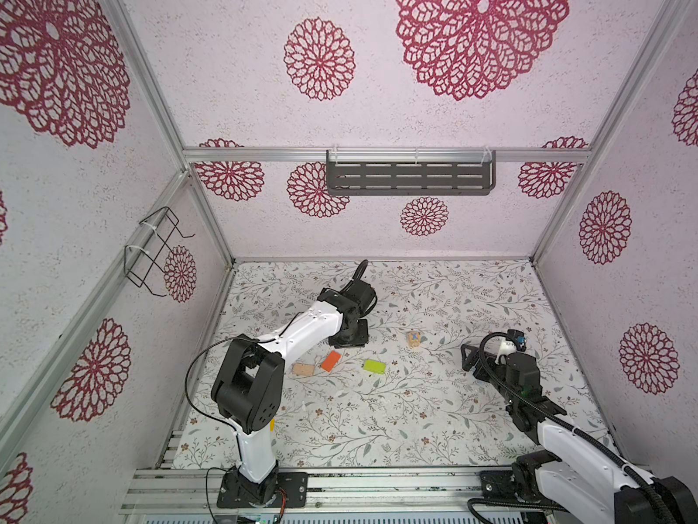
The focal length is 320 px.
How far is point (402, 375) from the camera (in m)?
0.944
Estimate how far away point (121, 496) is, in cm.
74.1
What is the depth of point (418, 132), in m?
0.919
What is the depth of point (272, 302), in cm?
111.4
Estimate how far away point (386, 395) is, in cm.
90.4
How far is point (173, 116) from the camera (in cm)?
87.6
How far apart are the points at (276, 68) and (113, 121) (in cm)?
38.5
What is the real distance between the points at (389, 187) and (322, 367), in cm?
56.5
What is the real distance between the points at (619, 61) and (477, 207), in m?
0.485
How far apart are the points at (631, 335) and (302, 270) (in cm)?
101.9
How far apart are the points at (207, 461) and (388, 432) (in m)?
0.451
